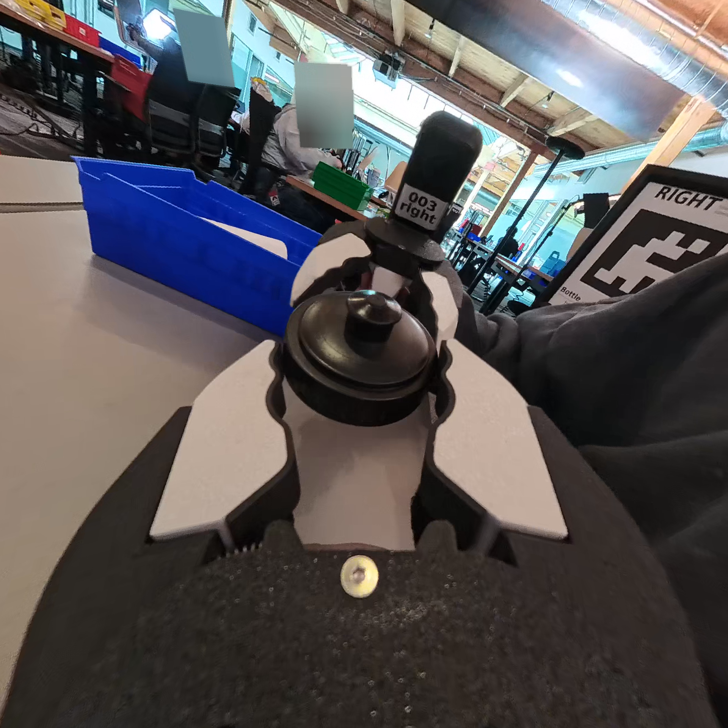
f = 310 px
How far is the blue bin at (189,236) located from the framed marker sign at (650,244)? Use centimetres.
Around 74.4 cm.
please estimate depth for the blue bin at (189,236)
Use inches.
Around 13.5 in.
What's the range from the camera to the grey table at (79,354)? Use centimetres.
Around 25.3 cm.
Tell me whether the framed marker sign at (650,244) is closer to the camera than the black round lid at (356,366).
No.
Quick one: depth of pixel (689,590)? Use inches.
Around 7.3 in.
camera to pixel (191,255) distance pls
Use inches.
Around 14.1 in.
